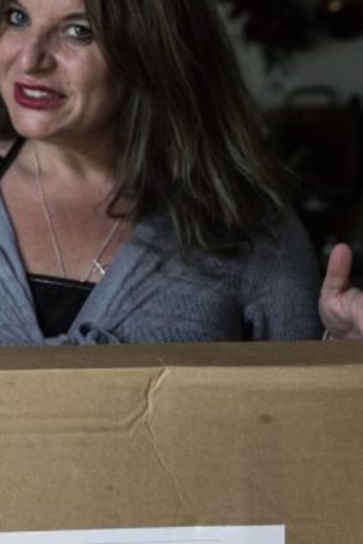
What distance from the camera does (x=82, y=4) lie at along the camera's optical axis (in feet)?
4.29

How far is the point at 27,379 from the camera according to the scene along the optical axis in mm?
774

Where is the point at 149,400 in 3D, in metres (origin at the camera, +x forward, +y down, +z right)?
(0.79, 0.07, -0.02)

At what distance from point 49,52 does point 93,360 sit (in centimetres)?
58

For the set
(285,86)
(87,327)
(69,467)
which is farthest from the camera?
(285,86)

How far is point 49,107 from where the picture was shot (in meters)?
1.30

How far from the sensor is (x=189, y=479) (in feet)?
2.62

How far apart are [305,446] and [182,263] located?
1.85 feet

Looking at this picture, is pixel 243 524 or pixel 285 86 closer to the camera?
pixel 243 524

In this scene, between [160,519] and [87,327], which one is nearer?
[160,519]

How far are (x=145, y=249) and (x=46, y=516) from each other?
58 cm

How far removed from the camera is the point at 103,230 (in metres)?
1.39

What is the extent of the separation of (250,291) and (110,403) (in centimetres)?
61

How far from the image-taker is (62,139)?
136cm

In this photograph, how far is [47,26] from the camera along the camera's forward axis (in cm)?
131

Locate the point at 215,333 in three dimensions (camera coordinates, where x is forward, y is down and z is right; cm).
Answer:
(134, 6, 3)

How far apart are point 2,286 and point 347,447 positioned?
0.58 metres

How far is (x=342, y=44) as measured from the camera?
3954mm

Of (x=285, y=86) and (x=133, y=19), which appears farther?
(x=285, y=86)

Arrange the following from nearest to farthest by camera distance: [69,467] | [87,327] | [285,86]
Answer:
[69,467] < [87,327] < [285,86]

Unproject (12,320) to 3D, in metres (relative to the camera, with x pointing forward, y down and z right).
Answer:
(1.29, 0.05, -0.16)

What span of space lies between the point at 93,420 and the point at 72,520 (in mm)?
62

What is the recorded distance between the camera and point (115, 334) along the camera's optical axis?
129cm
